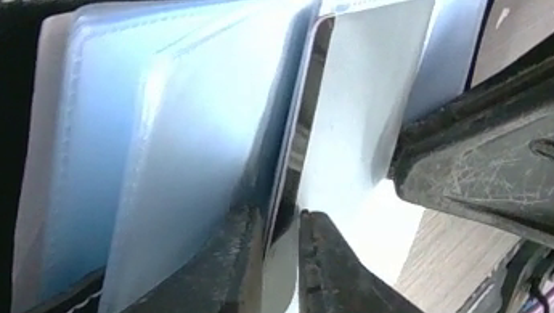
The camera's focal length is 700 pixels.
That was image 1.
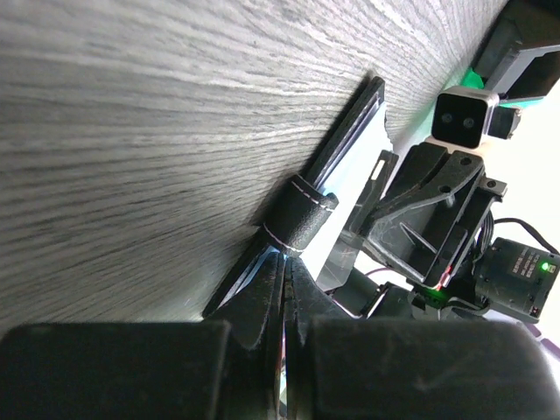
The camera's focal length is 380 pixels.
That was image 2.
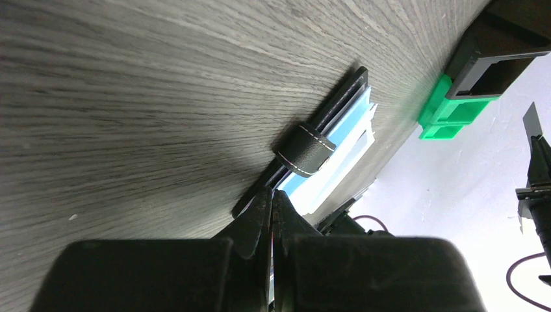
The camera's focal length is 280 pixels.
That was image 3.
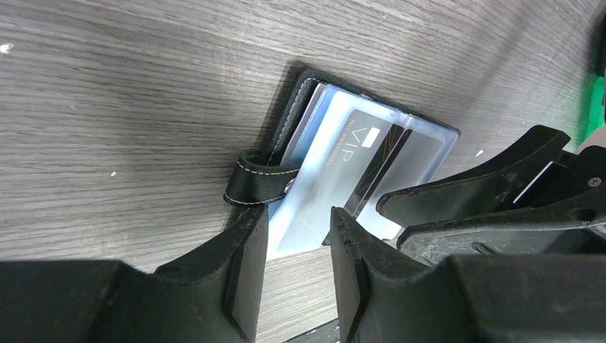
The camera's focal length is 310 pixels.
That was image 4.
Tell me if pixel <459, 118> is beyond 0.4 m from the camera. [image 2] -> No
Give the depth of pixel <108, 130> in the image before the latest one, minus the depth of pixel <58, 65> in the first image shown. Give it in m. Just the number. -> -0.031
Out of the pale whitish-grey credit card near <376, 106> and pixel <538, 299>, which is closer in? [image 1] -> pale whitish-grey credit card near <376, 106>
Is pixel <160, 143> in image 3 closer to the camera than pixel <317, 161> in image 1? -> Yes
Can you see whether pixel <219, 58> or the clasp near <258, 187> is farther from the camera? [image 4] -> clasp near <258, 187>
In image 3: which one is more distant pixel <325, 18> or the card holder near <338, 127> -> card holder near <338, 127>
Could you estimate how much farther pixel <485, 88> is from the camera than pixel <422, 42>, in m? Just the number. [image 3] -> 0.175
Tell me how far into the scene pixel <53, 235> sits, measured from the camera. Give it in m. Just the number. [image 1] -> 0.105
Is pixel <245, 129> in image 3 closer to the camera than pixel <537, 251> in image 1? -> Yes
